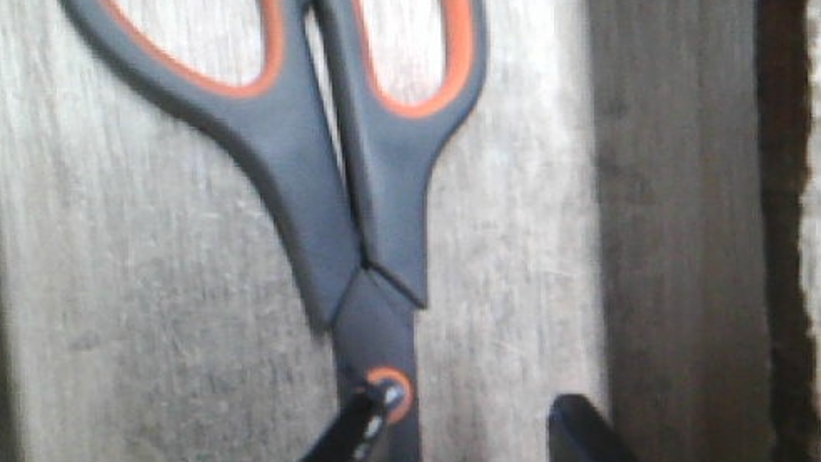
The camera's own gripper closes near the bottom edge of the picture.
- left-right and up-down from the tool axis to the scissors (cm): left 2.8, up 1.1
